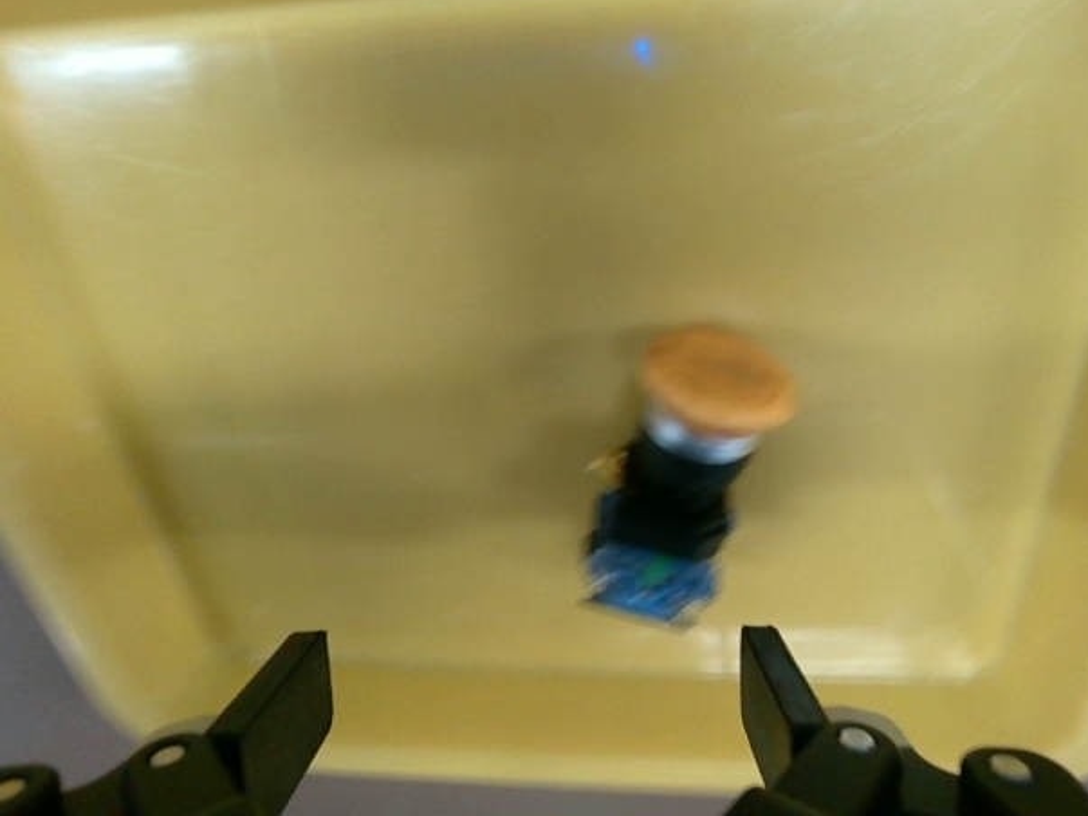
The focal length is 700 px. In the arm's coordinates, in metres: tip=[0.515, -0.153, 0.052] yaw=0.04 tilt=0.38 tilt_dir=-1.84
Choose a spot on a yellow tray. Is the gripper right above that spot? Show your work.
Yellow tray: at (358, 219)
Where the gripper would land: (565, 497)
Offset right in the image ≈ -0.052 m
Offset up in the image ≈ 0.084 m
Image right, in the arm's axes = (cos(yaw), sin(yaw)) = (cos(0.04), sin(0.04)) = (0.999, 0.040)
Image up, in the arm's axes = (-sin(yaw), cos(yaw)) = (-0.040, 0.999)
Move = offset right × image right + offset up × image up = -0.052 × (0.999, 0.040) + 0.084 × (-0.040, 0.999) = (-0.055, 0.082) m
New position = tip + move = (0.515, -0.153) + (-0.055, 0.082) = (0.460, -0.071) m
Length of the move = √((-0.055)² + 0.082²) = 0.099 m
Lined up (within 0.02 m)? 0.099 ≥ 0.02, so no
